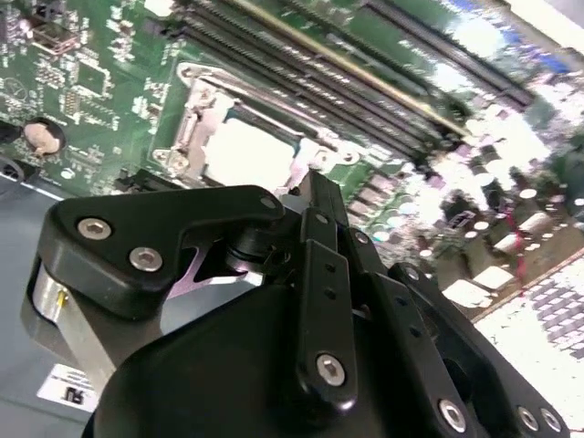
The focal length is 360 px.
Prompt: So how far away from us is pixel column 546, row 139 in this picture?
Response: 0.181 m

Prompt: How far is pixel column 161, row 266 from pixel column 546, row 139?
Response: 0.195 m

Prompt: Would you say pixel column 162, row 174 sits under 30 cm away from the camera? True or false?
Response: true

